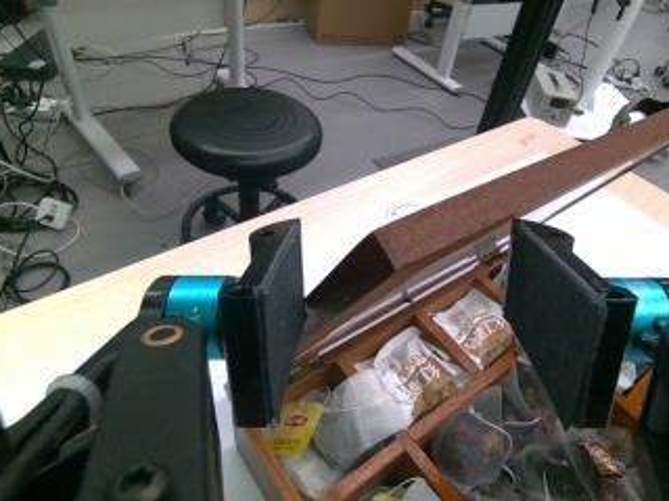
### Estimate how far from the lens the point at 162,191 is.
143.9 cm

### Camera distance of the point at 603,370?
7.4 cm

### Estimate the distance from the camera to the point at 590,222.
46.8 cm

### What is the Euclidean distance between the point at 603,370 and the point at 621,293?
1.4 cm

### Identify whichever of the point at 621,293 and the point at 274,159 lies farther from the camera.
the point at 274,159

